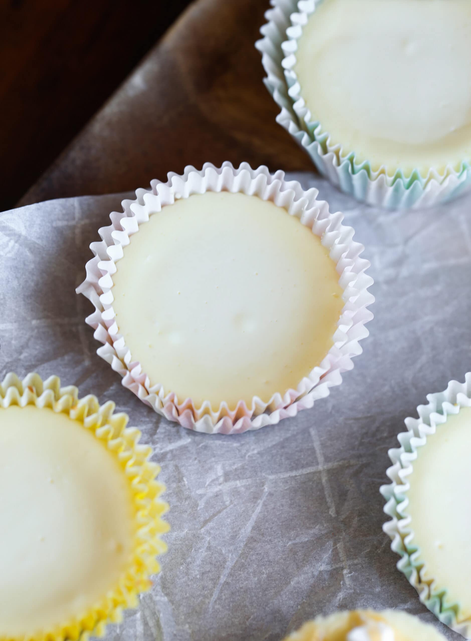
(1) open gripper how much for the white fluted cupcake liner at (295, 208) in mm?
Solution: approximately 70 millimeters
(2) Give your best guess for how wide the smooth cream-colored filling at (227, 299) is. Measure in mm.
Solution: approximately 56 millimeters
